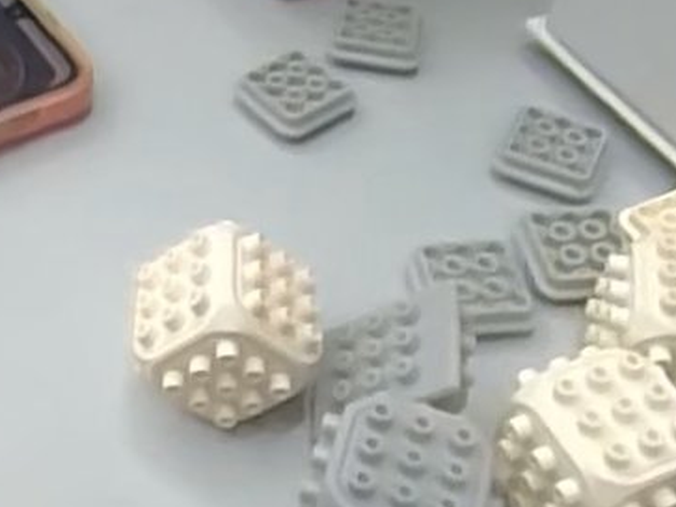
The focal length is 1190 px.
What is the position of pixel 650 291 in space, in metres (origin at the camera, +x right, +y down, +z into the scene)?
(0.066, 0.008, 0.271)

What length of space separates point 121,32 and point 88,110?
0.052 metres

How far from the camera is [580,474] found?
24.2cm

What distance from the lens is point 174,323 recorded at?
25.1 cm

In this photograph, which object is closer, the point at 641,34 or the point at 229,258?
the point at 229,258

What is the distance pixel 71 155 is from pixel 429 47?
0.115 metres

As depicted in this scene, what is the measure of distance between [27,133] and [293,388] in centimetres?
11.6

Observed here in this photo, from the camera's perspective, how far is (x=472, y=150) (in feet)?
1.110

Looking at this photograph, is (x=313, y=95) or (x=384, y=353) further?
(x=313, y=95)

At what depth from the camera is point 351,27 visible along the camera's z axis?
0.362 m

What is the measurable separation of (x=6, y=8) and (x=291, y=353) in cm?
15.9

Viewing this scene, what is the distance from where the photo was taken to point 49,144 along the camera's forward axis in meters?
0.324

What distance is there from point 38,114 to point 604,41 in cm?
16.2

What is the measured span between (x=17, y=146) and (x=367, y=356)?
0.392 feet

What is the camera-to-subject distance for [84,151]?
32.6cm

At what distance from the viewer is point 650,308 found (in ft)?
0.879

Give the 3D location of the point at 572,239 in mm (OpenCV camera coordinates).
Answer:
(58, -4, 313)

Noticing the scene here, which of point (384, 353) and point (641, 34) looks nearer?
point (384, 353)

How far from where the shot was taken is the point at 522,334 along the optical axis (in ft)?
0.975

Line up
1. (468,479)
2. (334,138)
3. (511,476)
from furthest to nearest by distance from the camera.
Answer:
1. (334,138)
2. (511,476)
3. (468,479)

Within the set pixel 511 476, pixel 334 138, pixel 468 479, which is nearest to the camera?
pixel 468 479

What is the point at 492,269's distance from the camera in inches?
11.97

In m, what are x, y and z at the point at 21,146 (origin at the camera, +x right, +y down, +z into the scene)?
(-0.087, -0.030, 0.321)
